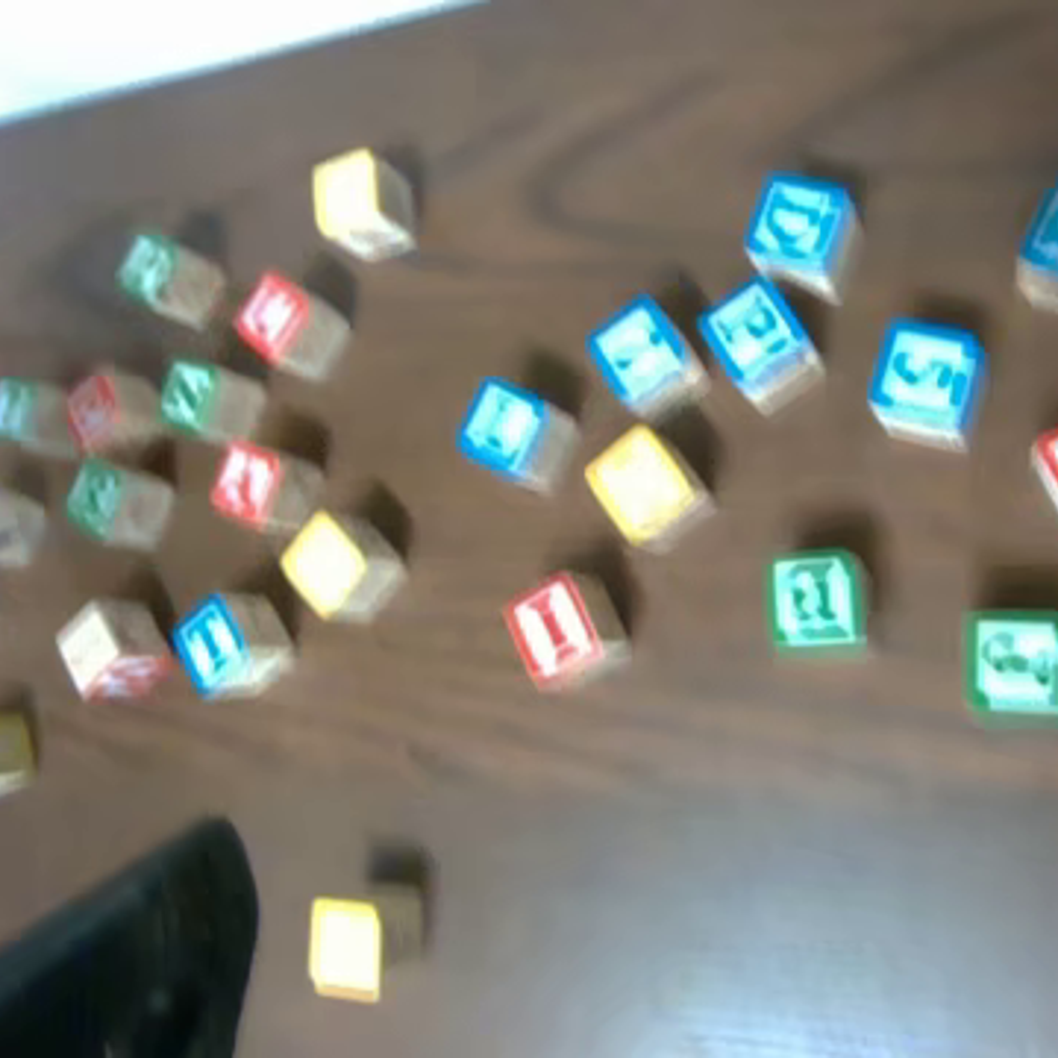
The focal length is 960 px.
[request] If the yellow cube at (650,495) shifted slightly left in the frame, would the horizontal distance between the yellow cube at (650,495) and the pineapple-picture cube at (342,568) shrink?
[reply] yes
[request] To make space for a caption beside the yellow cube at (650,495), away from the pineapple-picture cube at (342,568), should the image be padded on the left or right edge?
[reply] right
